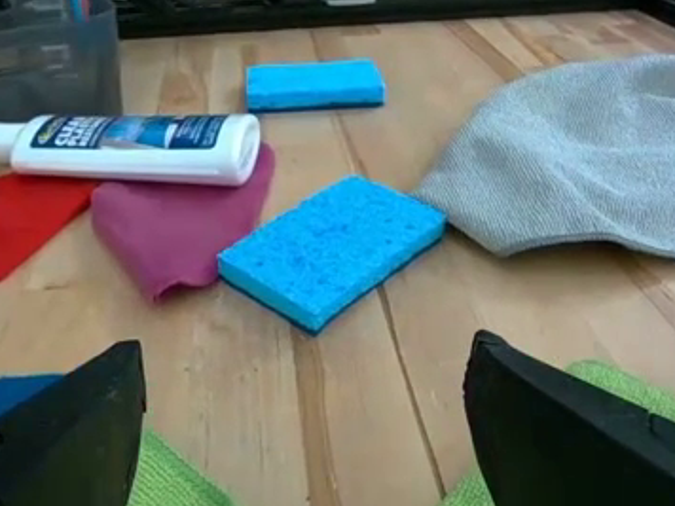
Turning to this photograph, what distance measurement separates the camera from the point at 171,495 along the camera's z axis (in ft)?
0.655

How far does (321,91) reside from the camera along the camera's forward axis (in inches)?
18.70

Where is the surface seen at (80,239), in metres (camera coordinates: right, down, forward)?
(-0.145, -0.008, 0.332)

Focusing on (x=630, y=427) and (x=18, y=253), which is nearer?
(x=630, y=427)

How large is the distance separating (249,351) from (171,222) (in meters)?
0.103

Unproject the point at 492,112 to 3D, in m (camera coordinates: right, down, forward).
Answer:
(0.094, -0.087, 0.402)

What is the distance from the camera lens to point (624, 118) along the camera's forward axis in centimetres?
42.6

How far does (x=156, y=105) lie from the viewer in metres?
0.491

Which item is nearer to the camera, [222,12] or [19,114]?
[19,114]

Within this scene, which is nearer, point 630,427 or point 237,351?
point 630,427

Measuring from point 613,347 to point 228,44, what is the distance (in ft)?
1.582

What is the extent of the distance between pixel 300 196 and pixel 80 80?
0.181m

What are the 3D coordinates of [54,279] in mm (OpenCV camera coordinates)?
(-148, 14, 305)

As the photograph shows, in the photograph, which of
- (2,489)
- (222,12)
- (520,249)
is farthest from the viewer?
(222,12)

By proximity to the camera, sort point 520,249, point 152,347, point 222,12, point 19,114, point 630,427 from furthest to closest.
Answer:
point 222,12, point 19,114, point 520,249, point 152,347, point 630,427

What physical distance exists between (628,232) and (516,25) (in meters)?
0.403

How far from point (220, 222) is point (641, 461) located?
29.4 centimetres

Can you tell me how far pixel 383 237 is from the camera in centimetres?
31.2

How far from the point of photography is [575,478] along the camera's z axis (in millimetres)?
78

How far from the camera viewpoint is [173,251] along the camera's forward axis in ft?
1.018

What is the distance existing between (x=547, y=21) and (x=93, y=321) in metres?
0.582

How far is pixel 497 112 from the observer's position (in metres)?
0.404

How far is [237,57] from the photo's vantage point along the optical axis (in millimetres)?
588
